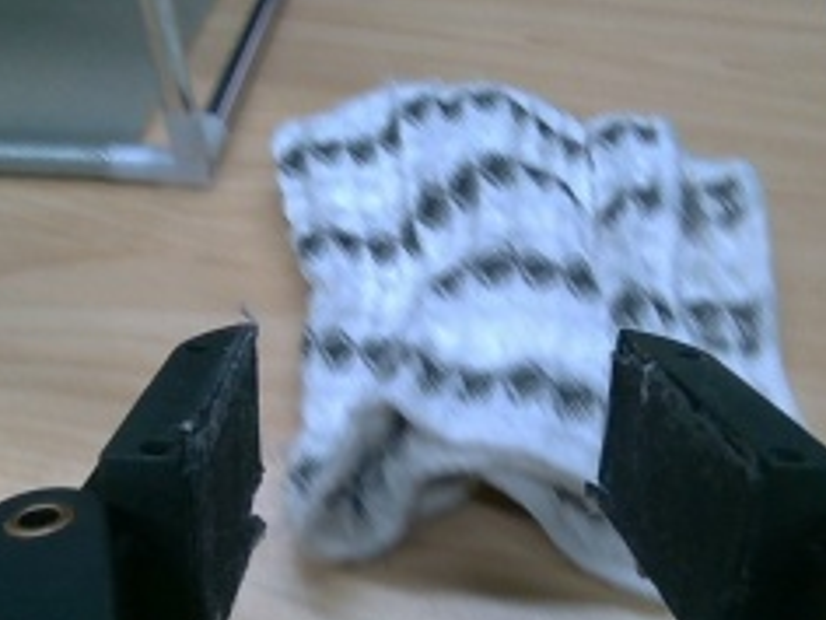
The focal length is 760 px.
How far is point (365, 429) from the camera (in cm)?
14.7
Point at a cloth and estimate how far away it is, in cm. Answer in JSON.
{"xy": [516, 338], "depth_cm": 16.0}
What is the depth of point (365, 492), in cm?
15.6
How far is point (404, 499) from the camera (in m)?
0.153
